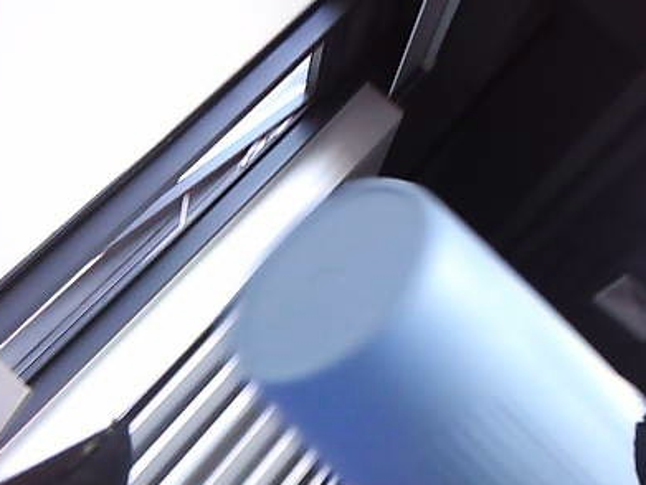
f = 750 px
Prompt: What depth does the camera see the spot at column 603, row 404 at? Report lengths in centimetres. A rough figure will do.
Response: 18 cm

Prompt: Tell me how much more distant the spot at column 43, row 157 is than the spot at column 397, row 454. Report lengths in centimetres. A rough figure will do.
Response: 114 cm

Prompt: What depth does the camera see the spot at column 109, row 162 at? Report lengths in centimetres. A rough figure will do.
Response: 154 cm

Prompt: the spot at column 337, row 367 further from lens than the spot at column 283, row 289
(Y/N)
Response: N

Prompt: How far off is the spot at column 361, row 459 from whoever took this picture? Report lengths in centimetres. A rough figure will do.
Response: 18 cm

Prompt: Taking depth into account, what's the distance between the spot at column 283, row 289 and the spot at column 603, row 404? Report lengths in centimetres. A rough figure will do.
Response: 9 cm

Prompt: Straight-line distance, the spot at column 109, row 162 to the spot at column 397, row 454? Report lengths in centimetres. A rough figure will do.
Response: 146 cm

